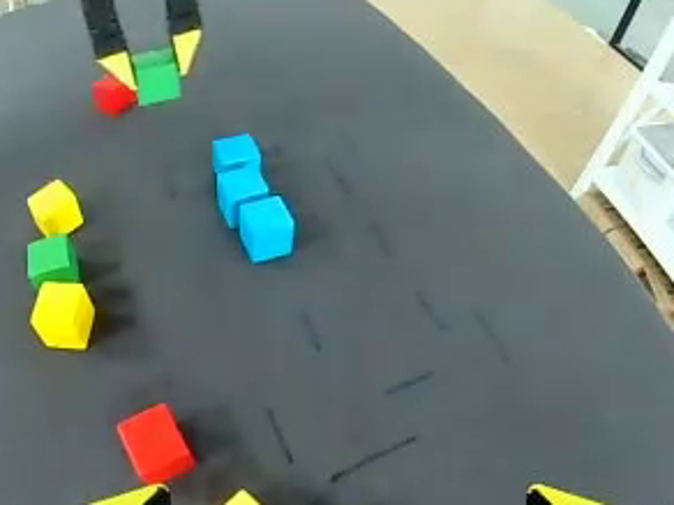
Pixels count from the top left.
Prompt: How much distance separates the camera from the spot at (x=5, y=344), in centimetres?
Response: Roughly 27.0 cm from the viewpoint.

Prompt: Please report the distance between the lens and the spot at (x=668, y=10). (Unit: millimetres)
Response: It's roughly 2618 mm from the lens.

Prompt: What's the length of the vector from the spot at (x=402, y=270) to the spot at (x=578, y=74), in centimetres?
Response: Approximately 252.4 cm.

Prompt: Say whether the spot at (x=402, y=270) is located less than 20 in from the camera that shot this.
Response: yes

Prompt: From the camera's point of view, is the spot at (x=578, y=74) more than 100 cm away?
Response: yes

